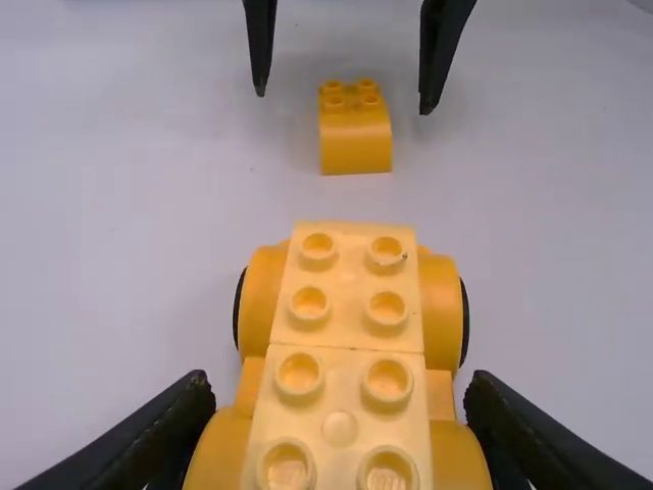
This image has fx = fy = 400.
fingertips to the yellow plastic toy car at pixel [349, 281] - 0.03 metres
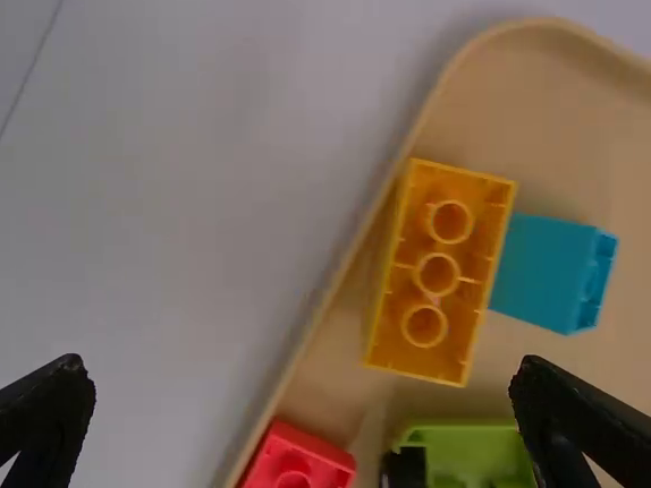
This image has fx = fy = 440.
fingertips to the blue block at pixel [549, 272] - 0.09 metres
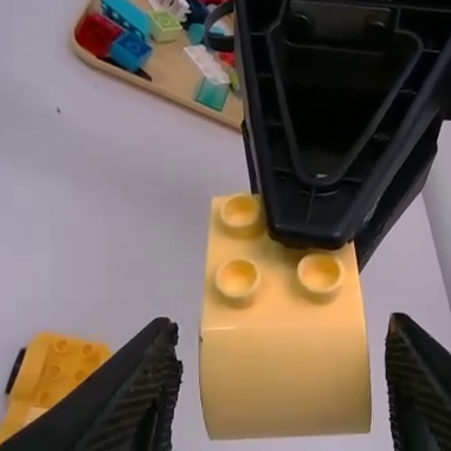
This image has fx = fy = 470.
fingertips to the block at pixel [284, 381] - 0.01 metres
